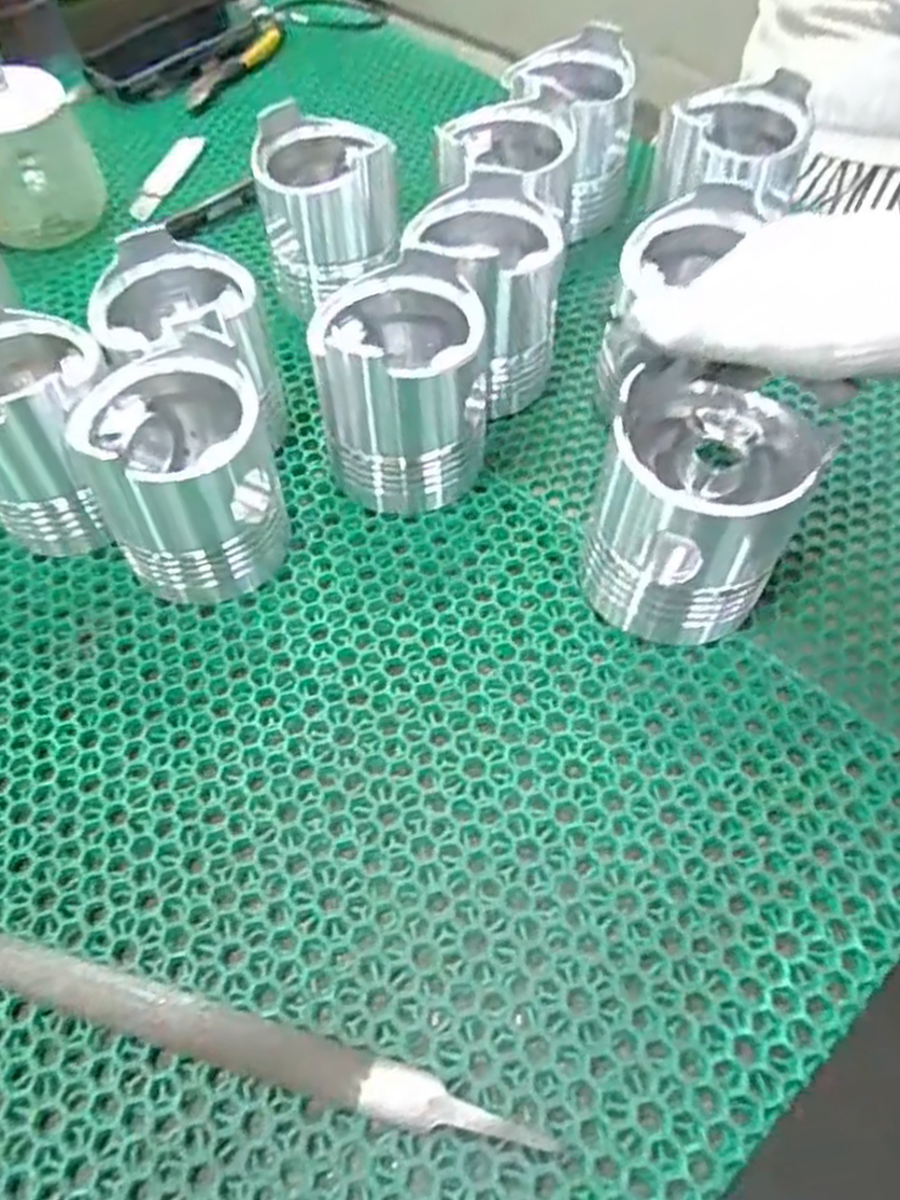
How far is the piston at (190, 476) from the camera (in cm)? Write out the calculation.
Edges: (135, 359), (242, 597)
True size ≈ 12.7 cm
Size in pixels = sqrt((242 - 135)^2 + (597 - 359)^2) = 261 px
Focal length ≈ 820 px
Distance from the camera = focal length * true size / size in pixels = 820 * 12.7 / 261 = 39.9 cm
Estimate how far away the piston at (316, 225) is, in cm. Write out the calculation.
Edges: (266, 107), (308, 321)
True size ≈ 13.8 cm
Size in pixels = sqrt((308 - 266)^2 + (321 - 107)^2) = 218 px
Distance from the camera = focal length * true size / size in pixels = 820 * 13.8 / 218 = 51.9 cm
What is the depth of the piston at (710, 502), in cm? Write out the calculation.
Edges: (752, 389), (628, 635)
True size ≈ 12.6 cm
Size in pixels = sqrt((752 - 628)^2 + (635 - 389)^2) = 275 px
Distance from the camera = focal length * true size / size in pixels = 820 * 12.6 / 275 = 37.6 cm
